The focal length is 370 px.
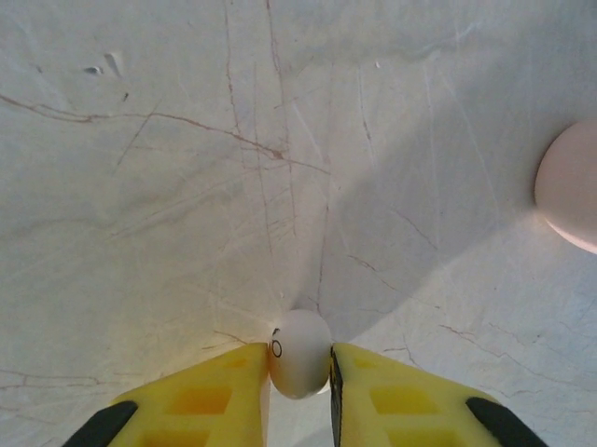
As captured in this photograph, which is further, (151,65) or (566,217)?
(566,217)

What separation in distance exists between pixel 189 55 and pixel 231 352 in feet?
0.204

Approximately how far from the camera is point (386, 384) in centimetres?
6.9

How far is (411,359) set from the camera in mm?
127

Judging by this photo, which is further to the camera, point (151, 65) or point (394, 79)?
point (394, 79)

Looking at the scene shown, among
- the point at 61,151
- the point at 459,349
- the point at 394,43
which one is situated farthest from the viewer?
the point at 459,349

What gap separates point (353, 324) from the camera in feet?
0.354

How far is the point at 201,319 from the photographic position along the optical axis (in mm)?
85

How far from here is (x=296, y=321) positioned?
3.51 inches

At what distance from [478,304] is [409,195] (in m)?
0.061

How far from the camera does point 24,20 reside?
5.5 cm

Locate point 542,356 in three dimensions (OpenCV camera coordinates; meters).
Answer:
(0.118, 0.063, 0.173)

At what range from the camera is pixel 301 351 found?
85 mm

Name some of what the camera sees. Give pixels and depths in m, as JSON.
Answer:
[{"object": "small white earbud", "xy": [300, 352], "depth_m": 0.085}]

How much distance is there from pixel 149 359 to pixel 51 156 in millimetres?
48

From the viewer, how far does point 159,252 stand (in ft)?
0.247

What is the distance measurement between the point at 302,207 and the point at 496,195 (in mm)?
70

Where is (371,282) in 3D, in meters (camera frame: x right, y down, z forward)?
(0.022, 0.017, 0.106)
